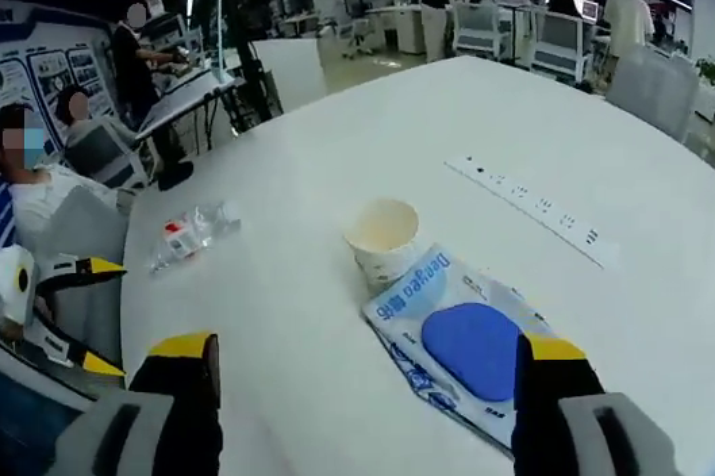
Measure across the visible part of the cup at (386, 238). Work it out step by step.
Actual span ≈ 7.2 cm
Edge pixels: (368, 205), (405, 271)
Span in the image = sqrt((405 - 368)^2 + (271 - 205)^2) = 76 px
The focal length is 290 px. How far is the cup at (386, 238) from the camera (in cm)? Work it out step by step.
Depth = focal length * actual span / span in the image = 290 * 7.2 / 76 = 27.5 cm
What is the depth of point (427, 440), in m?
0.173
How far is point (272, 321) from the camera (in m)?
0.283
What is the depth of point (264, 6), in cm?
414.1
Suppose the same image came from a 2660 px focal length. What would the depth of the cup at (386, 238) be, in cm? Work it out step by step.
Depth = focal length * actual span / span in the image = 2660 * 7.2 / 76 = 252.0 cm
